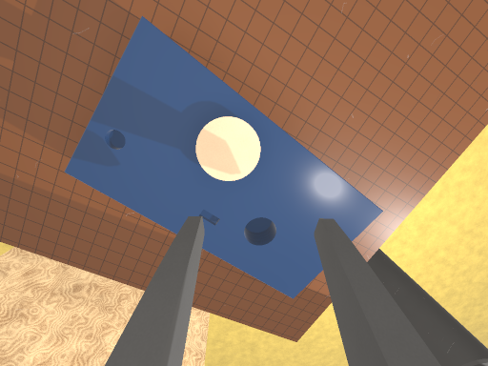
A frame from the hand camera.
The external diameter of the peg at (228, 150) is 43 millimetres.
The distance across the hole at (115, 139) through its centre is 13 millimetres.
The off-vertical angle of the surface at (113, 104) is 90°.
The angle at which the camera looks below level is 70°.
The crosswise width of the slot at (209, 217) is 7 millimetres.
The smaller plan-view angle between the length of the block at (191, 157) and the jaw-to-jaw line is 36°.
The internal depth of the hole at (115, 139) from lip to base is 5 millimetres.
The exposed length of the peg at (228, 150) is 8 millimetres.
